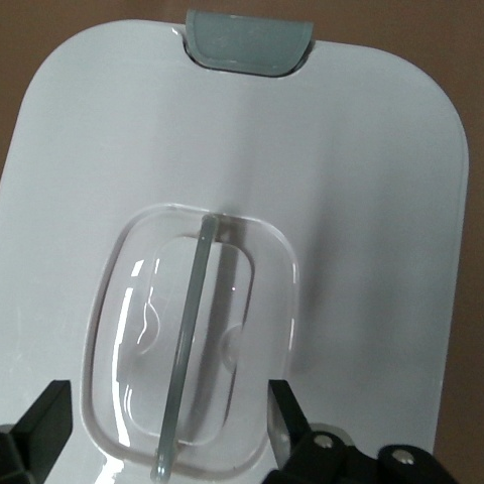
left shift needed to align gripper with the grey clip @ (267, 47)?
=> No
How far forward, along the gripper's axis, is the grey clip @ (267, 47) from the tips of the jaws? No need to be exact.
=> About 9 cm
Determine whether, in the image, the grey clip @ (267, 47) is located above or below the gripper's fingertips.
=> Above
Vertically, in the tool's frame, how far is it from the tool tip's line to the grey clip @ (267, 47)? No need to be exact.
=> 18 cm up
